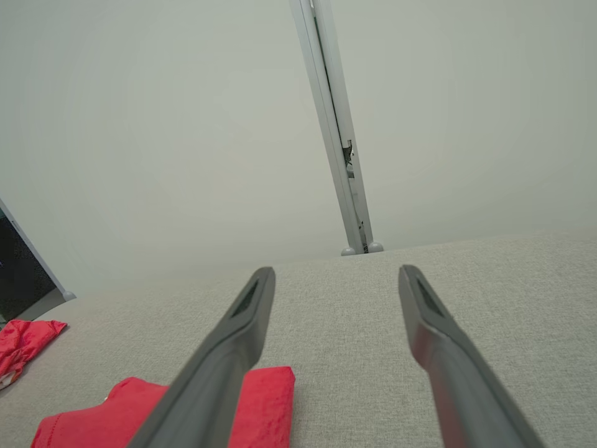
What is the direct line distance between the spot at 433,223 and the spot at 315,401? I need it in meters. 0.580
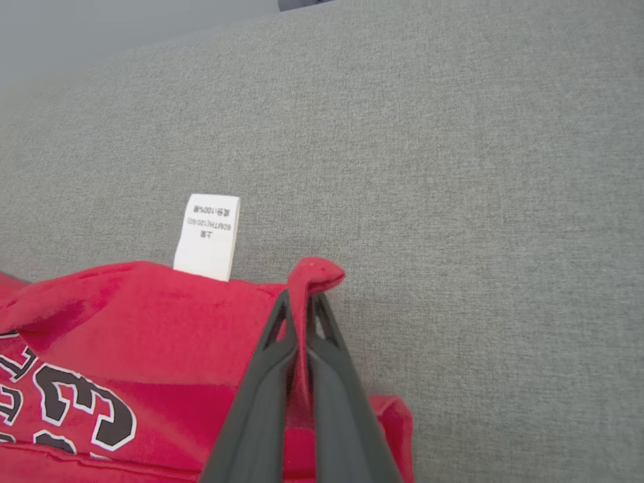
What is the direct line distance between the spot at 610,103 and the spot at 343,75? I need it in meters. 0.159
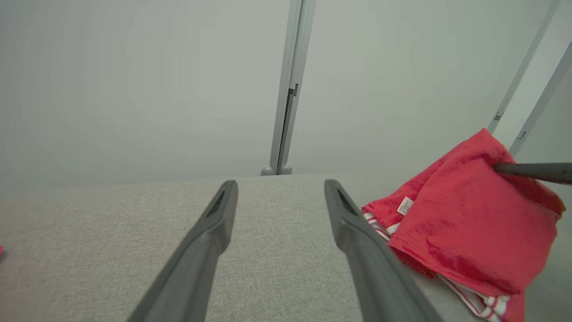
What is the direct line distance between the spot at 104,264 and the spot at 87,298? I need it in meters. 0.034
